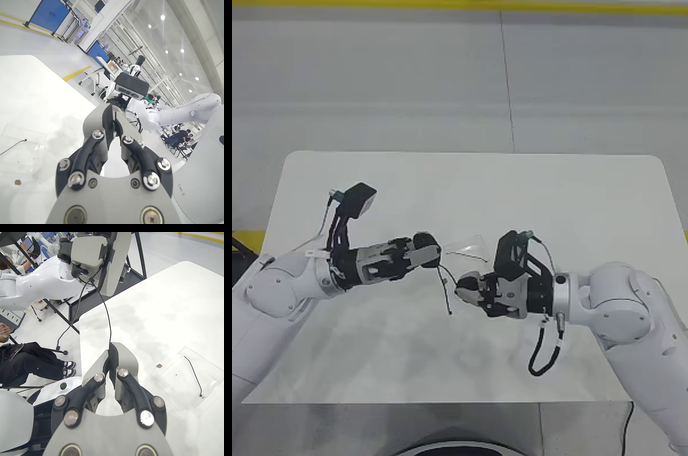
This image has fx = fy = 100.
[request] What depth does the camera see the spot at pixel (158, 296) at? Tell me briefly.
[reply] Depth: 396 mm.
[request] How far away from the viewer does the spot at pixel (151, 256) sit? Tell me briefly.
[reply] 1599 mm, roughly.
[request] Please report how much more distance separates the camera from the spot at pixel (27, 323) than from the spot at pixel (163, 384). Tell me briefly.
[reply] 1938 mm more distance.
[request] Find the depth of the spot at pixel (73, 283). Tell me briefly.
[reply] I'd estimate 253 mm.
